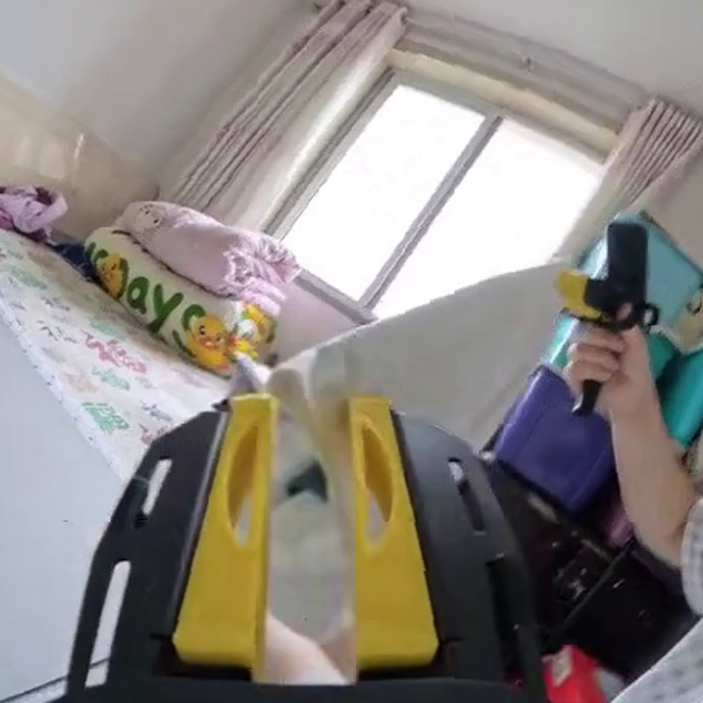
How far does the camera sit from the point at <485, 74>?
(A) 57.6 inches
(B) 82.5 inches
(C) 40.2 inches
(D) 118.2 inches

B

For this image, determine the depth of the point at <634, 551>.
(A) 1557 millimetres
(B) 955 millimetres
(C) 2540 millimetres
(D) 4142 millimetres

B

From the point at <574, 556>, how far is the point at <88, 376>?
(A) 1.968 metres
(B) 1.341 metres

B

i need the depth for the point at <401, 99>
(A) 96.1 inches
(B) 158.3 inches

A

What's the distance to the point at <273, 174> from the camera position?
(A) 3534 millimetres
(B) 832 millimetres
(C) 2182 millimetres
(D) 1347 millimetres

C

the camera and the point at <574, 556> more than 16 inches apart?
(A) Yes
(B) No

A

